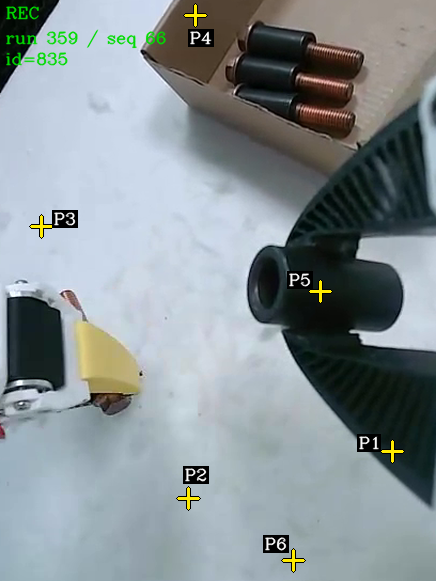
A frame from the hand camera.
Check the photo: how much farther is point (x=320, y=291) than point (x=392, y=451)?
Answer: 30 millimetres
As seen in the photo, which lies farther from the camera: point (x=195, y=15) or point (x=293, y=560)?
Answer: Point (x=195, y=15)
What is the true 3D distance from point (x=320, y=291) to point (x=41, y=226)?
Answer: 269 millimetres
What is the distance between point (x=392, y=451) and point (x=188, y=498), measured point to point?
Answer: 166 millimetres
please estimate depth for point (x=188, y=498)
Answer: 235 millimetres
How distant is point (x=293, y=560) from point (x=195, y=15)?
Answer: 271 millimetres
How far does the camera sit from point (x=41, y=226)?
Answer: 340 millimetres
